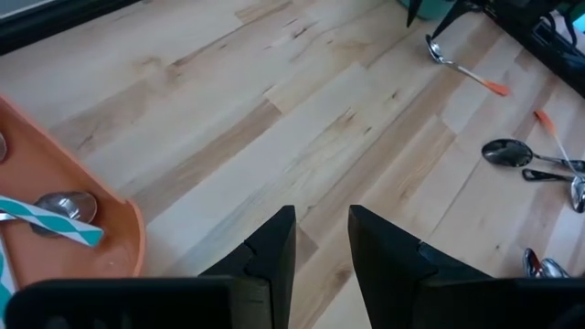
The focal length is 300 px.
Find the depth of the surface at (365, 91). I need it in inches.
15.8

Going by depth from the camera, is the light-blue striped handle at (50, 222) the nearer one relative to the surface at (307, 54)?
yes

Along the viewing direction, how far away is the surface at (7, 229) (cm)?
23.9

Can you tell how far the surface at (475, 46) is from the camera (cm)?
50.7

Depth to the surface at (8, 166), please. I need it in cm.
25.7

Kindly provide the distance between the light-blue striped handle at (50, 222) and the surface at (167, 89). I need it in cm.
17.0

